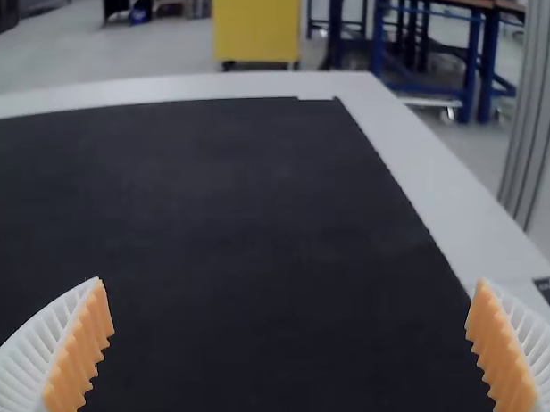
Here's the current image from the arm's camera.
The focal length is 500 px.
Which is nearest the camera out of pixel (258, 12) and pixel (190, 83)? pixel (190, 83)
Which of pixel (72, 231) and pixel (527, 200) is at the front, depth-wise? pixel (72, 231)
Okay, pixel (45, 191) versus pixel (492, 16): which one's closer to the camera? pixel (45, 191)
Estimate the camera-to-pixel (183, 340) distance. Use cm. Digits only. 36
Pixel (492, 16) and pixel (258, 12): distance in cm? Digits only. 191
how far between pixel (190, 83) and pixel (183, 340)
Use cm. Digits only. 78
